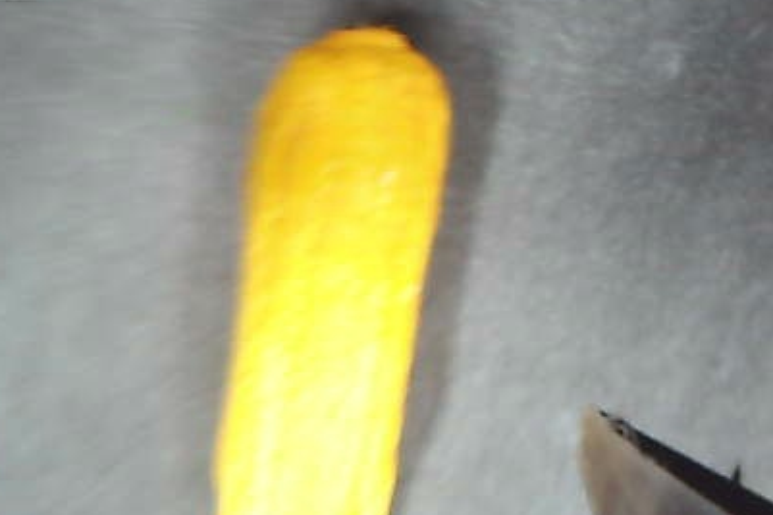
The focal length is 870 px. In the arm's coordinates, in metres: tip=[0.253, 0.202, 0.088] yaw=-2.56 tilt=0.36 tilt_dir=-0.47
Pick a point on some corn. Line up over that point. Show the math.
Corn: at (330, 342)
Going straight down, the gripper lands at: (335, 377)
Offset right in the image ≈ -0.001 m
Offset up in the image ≈ 0.007 m
Image right, in the arm's axes = (cos(yaw), sin(yaw)) = (cos(-2.56), sin(-2.56)) = (-0.836, -0.549)
Image up, in the arm's axes = (-sin(yaw), cos(yaw)) = (0.549, -0.836)
Move = offset right × image right + offset up × image up = -0.001 × (-0.836, -0.549) + 0.007 × (0.549, -0.836) = (0.005, -0.005) m
New position = tip + move = (0.253, 0.202) + (0.005, -0.005) = (0.258, 0.197) m
Length of the move = √(0.005² + (-0.005)²) = 0.007 m
Lined up before moving (within 0.02 m)? 0.007 < 0.02, so yes
